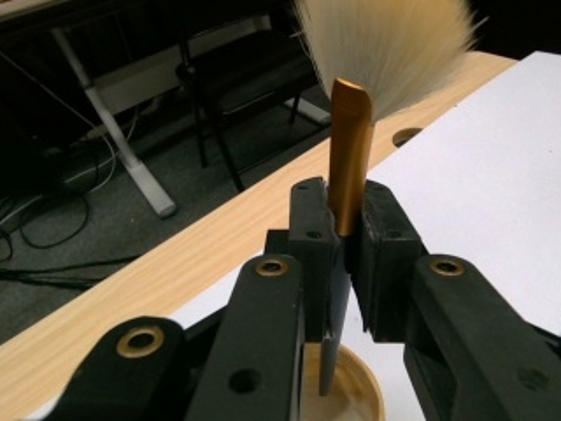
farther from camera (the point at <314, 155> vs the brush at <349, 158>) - the point at <314, 155>
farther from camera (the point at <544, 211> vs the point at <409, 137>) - the point at <409, 137>
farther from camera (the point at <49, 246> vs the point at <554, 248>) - the point at <49, 246>
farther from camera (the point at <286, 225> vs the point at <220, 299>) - the point at <286, 225>
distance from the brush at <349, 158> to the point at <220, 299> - 251 mm
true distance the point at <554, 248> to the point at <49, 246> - 1510 mm
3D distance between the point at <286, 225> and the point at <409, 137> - 186 mm
